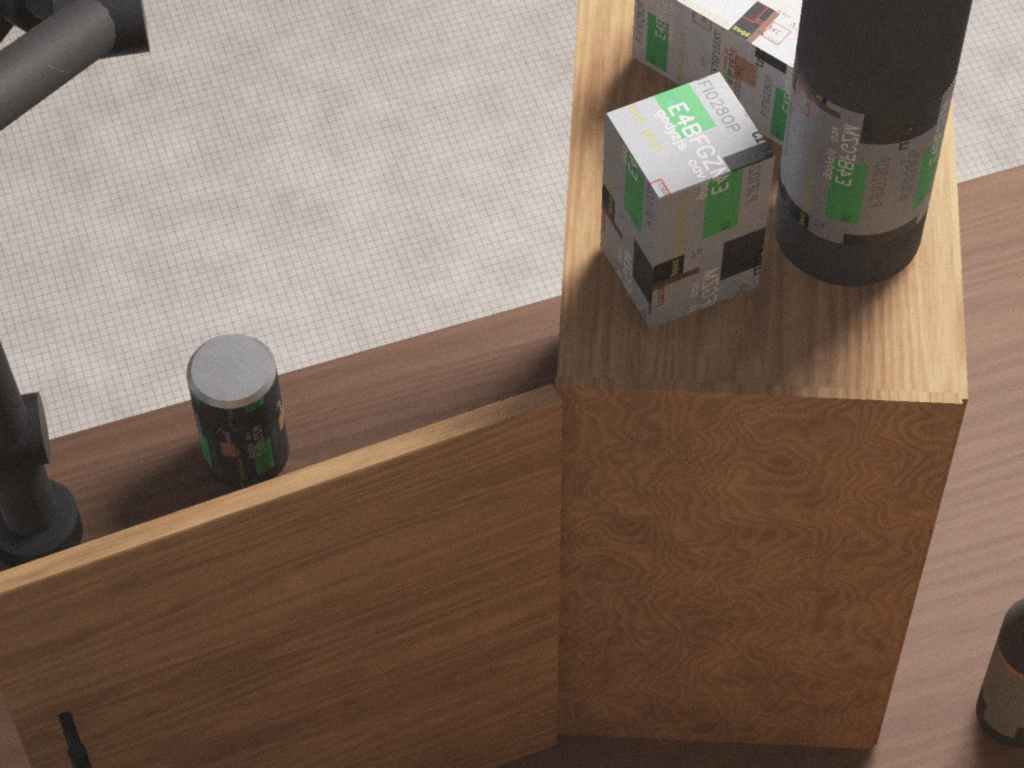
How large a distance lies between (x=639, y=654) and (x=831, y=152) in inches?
17.98

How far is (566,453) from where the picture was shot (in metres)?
1.483

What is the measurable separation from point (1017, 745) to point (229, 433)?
61.4cm

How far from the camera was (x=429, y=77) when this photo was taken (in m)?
3.105

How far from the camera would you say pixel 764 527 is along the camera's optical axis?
1.542 meters

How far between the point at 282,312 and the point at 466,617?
1368 mm

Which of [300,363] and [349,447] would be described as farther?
[300,363]

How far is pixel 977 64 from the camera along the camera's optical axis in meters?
3.110

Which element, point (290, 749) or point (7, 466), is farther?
point (7, 466)

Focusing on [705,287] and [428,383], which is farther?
[428,383]

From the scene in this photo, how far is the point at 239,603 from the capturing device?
145.9 cm

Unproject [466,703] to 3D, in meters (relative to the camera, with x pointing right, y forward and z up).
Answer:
(-0.031, 1.684, -0.215)

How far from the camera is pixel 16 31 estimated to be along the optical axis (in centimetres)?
315.2

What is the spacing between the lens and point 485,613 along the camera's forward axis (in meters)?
1.590

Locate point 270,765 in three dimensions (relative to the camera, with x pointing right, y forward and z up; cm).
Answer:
(-15.8, 164.4, -25.0)

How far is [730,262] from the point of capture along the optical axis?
1.425 meters

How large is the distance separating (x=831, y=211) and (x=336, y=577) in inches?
14.19
